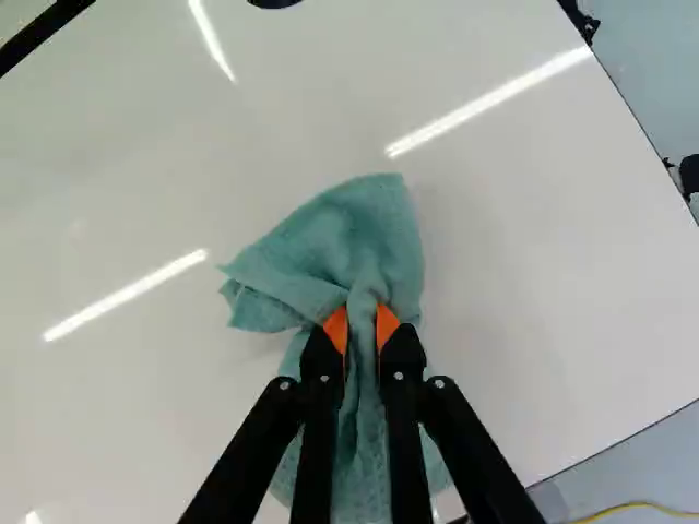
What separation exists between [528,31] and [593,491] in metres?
1.387

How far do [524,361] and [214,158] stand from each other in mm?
315

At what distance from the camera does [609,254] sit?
20.0cm

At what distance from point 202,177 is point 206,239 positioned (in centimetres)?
5.7

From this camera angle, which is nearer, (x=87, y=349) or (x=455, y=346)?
(x=455, y=346)

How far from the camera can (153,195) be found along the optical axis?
0.239 metres

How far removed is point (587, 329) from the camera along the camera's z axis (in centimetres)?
20.0

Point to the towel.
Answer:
[370, 247]

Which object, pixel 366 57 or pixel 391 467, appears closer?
pixel 391 467

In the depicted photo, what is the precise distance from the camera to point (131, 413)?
23.5 centimetres

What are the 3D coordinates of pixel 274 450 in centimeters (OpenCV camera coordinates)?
(-3.5, 7.5, 10.8)

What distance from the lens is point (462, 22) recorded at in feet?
0.701

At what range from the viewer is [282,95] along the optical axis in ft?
0.750

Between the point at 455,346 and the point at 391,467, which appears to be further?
the point at 455,346

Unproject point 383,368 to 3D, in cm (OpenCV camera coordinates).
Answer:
(1.1, 4.3, 11.6)

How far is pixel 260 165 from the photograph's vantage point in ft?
0.753

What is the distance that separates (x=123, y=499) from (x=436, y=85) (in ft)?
1.533

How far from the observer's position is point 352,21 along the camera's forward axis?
22.3cm
